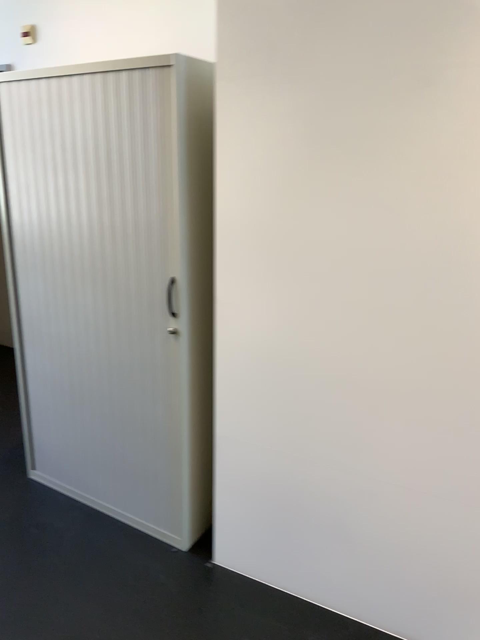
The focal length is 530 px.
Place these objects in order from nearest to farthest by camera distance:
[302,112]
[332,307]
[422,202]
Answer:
[422,202] < [302,112] < [332,307]

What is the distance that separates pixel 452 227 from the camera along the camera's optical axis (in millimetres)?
1446

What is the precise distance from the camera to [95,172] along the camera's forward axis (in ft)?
6.64

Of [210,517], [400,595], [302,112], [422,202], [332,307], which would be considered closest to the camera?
[422,202]

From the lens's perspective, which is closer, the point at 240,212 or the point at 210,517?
the point at 240,212

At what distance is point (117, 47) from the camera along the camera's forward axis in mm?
2389

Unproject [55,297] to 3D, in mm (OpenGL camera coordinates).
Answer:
(-799, 67, -2318)

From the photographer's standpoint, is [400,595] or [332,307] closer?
[332,307]

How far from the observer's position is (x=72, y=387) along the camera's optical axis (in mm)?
2398

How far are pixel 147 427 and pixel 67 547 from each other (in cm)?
61

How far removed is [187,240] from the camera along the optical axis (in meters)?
1.93

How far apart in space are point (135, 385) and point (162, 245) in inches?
24.2

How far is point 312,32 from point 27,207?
1400 mm

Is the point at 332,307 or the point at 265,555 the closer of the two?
the point at 332,307

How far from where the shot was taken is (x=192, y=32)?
88.1 inches

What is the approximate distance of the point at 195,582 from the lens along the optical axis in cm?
205

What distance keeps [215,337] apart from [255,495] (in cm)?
61

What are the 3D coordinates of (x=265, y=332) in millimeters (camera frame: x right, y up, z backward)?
(88, -66, -1814)

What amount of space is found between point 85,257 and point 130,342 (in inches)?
15.4

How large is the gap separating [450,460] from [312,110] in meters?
1.12

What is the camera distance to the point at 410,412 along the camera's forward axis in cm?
163

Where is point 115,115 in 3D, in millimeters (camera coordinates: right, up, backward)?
(-445, 710, -1913)

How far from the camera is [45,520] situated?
7.81 ft
